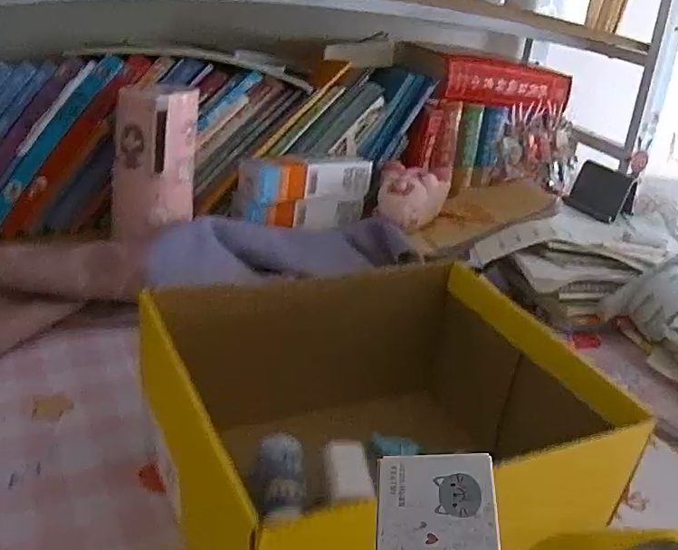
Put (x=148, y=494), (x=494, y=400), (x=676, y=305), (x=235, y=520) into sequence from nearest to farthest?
1. (x=235, y=520)
2. (x=148, y=494)
3. (x=494, y=400)
4. (x=676, y=305)

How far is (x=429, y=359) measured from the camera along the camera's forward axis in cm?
54.8

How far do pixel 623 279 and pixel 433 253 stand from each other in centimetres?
21.6

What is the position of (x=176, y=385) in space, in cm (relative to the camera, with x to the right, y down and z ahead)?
(-8.5, 5.5, 34.2)

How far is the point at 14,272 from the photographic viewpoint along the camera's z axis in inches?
22.63

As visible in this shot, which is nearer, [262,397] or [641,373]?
[262,397]

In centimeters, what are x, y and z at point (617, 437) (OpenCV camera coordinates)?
(15.0, 8.5, 33.4)

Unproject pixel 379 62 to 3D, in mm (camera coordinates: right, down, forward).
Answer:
(46, -285, 875)

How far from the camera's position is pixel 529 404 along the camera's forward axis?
0.445m

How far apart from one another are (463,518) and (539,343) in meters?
0.302

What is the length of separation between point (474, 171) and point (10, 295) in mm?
594

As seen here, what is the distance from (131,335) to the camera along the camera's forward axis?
1.992 feet

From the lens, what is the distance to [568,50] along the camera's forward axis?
110.1 centimetres

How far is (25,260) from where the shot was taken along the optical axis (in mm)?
585

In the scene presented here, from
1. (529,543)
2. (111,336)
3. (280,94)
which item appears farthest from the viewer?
(280,94)

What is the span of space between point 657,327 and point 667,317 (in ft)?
0.051

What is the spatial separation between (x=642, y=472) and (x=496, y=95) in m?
0.587

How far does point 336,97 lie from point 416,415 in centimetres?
43.1

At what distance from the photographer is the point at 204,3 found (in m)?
0.851

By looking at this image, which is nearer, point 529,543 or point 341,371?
point 529,543

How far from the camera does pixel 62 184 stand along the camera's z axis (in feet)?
2.291

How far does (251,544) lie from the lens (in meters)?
0.251

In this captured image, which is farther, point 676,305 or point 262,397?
point 676,305
